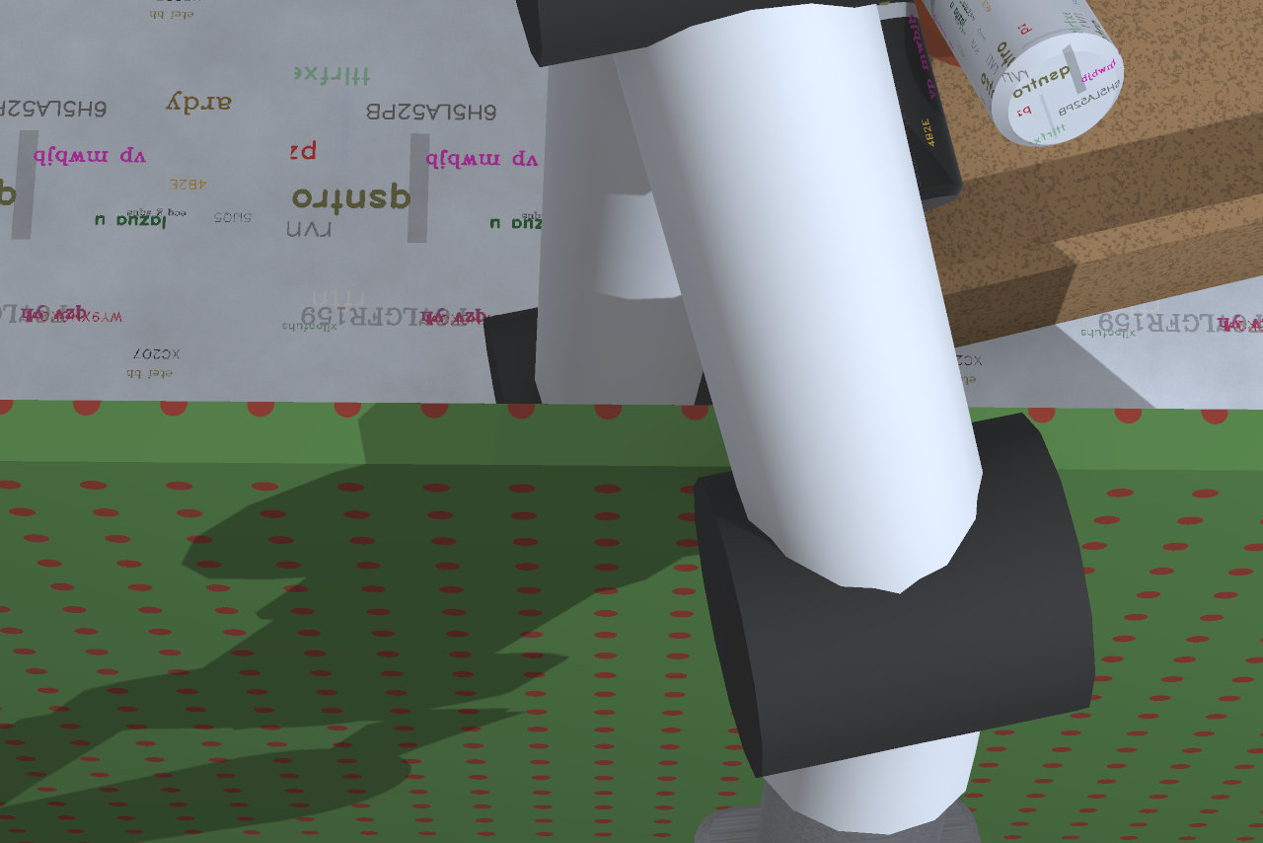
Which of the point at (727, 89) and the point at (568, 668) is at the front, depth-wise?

the point at (727, 89)

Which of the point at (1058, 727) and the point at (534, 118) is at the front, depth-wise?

the point at (1058, 727)

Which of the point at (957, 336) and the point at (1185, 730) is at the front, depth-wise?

the point at (1185, 730)

